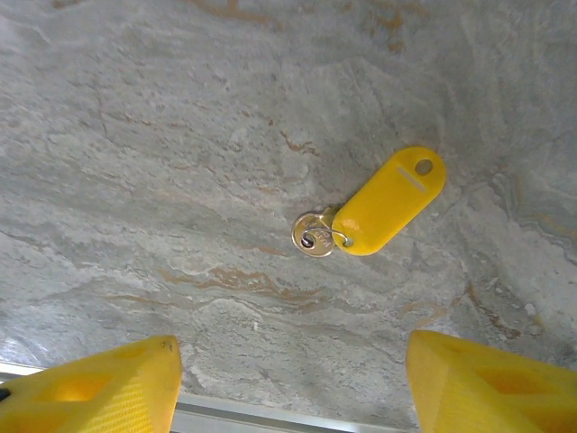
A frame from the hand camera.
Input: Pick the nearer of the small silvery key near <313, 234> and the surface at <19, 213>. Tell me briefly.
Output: Looks like the small silvery key near <313, 234>.
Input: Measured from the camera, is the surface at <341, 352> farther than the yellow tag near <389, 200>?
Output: Yes.
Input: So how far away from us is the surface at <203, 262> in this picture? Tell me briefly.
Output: Depth: 15.9 centimetres.
